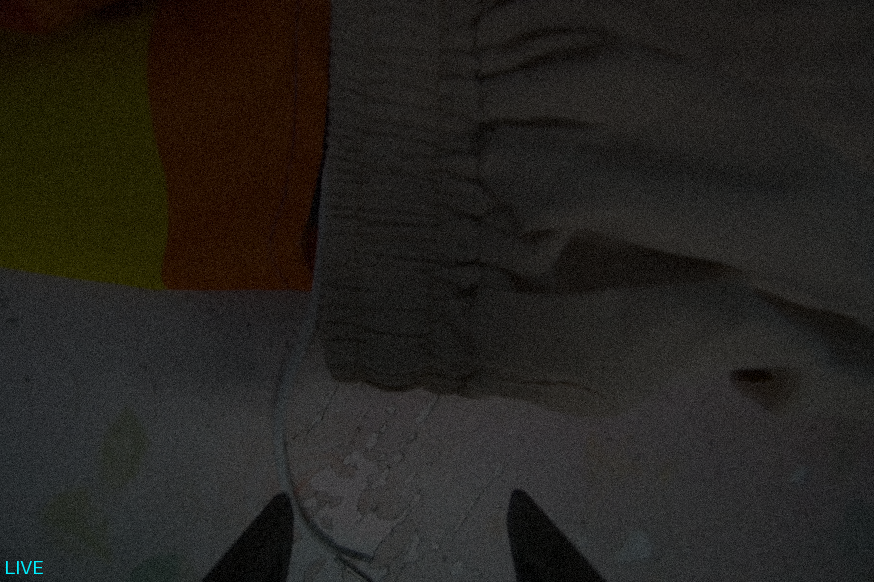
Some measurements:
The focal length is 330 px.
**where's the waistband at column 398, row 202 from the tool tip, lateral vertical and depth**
0.1 cm right, 7.2 cm up, 3.8 cm forward

